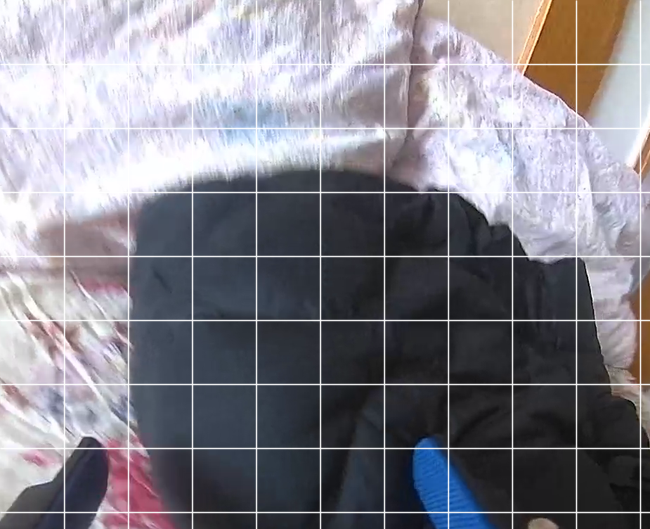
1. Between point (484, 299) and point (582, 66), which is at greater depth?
point (582, 66)
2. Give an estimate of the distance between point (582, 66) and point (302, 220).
62.0 cm
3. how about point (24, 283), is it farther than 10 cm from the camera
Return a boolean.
true
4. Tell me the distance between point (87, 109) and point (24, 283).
14.2 cm
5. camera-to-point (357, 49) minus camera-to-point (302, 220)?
15.7 cm
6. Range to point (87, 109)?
27.9 cm
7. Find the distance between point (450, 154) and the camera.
42.2 cm
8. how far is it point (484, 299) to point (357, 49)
25.7 cm
